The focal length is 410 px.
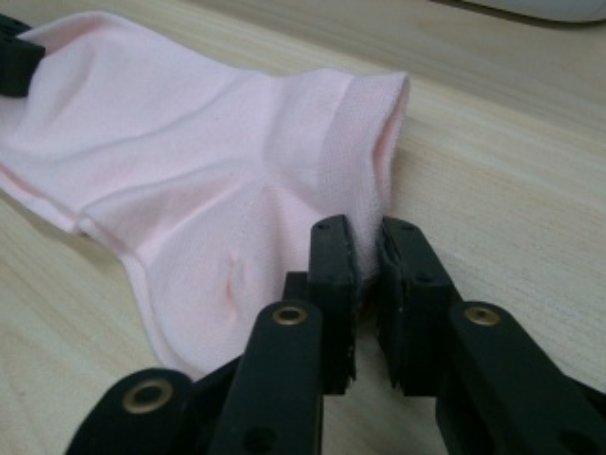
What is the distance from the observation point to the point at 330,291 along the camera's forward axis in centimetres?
7.3

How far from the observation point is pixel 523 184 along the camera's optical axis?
117 mm

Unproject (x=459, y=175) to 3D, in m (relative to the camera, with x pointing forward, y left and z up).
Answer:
(0.122, -0.048, 0.016)

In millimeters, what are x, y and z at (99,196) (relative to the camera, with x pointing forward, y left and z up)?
(133, 64, 10)

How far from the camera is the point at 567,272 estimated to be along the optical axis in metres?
0.102

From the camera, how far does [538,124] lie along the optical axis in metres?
0.126

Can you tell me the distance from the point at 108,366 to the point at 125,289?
0.021m

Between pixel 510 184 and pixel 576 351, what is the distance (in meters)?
0.049

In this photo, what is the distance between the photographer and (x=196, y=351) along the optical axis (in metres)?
0.093

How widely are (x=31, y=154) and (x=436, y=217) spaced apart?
146mm

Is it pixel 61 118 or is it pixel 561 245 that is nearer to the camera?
pixel 561 245

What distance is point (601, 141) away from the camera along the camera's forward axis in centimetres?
11.9

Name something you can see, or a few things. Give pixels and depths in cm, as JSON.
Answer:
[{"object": "sock", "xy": [173, 162], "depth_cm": 13.5}]

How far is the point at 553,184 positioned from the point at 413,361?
0.077 meters

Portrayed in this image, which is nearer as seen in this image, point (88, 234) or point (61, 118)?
point (88, 234)

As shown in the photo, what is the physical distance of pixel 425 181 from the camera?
0.124m

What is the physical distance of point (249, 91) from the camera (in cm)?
14.7

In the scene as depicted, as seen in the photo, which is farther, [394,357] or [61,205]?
[61,205]
